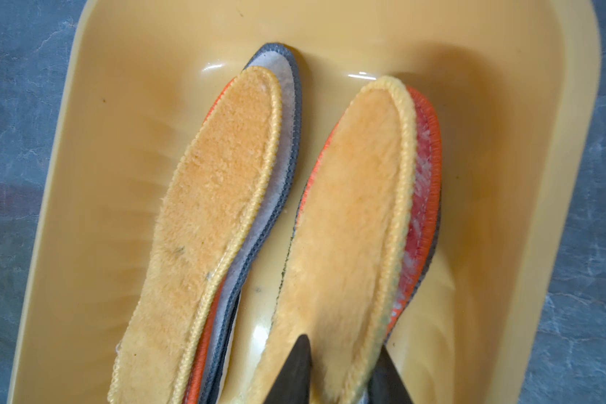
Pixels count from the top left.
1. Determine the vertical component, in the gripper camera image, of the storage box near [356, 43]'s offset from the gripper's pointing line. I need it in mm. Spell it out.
Up: one hundred five millimetres
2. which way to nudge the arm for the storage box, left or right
Right
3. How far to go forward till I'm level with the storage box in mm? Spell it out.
Ninety-six millimetres
